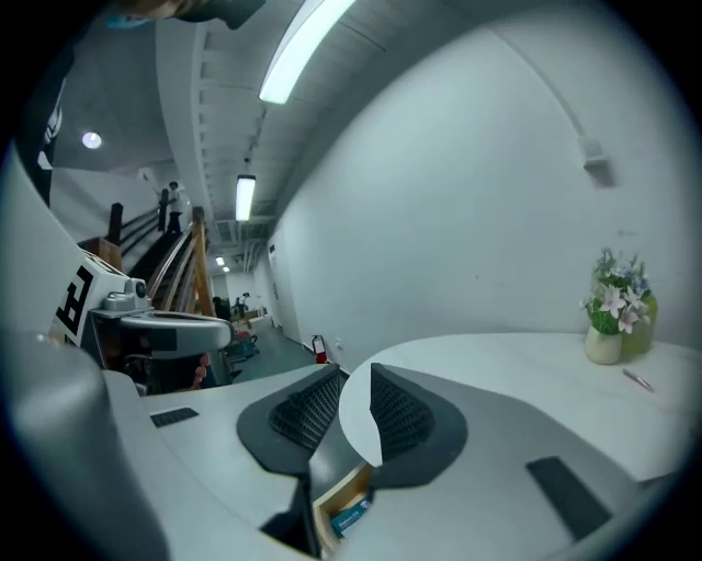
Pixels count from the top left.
- what is distance of the point at column 384, row 310 to the camera
A) 627 mm B) 1040 mm
- B
- Distance from camera: which is greater, the point at column 233, row 301 or the point at column 359, row 251?
A) the point at column 233, row 301 B) the point at column 359, row 251
- A
- Estimate the camera's range to the point at column 496, row 226.
A) 896 mm B) 496 mm C) 152 mm D) 274 mm
- B
- How far back from the point at column 385, row 305 is the point at column 314, row 277 along the optical axis?
A) 1661 mm B) 3590 mm C) 769 mm
- C
